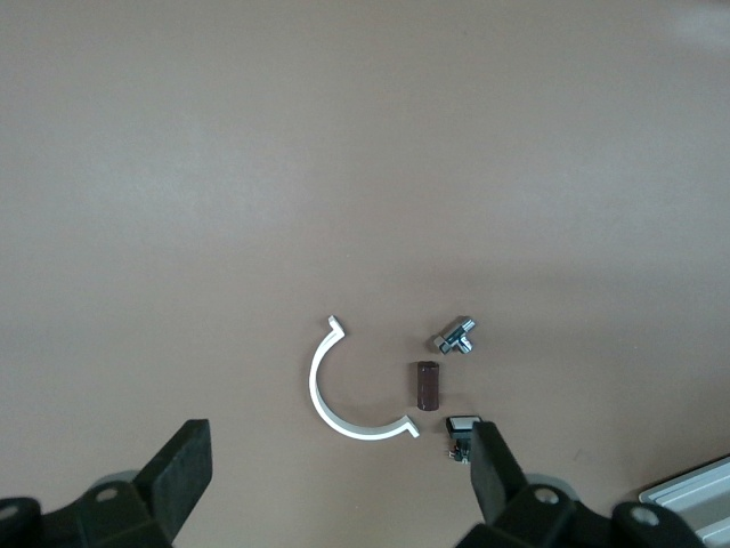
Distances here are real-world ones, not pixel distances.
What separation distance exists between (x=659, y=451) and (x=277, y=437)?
558 mm

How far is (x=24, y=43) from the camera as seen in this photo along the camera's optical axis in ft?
1.737

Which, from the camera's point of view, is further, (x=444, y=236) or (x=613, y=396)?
(x=613, y=396)

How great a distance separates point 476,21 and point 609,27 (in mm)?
176

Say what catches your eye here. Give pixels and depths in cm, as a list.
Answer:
- metal pipe fitting (456, 337): 58.7 cm

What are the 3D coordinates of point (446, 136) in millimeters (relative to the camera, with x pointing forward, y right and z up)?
(573, 101, 185)

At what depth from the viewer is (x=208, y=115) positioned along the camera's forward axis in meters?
0.552

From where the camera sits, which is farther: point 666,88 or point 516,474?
point 666,88

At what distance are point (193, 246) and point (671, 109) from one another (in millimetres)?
658

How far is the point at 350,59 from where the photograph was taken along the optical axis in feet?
1.817

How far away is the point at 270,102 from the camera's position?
55.4 cm

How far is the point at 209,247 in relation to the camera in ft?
1.875

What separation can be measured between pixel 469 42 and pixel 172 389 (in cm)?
59.7

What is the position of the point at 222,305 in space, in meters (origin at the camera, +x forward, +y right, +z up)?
(0.582, -0.192, -0.035)

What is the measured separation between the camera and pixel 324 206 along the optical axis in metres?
0.574

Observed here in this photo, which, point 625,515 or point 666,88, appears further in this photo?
point 666,88

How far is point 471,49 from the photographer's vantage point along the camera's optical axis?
0.561m

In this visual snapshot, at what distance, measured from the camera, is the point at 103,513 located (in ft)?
0.330
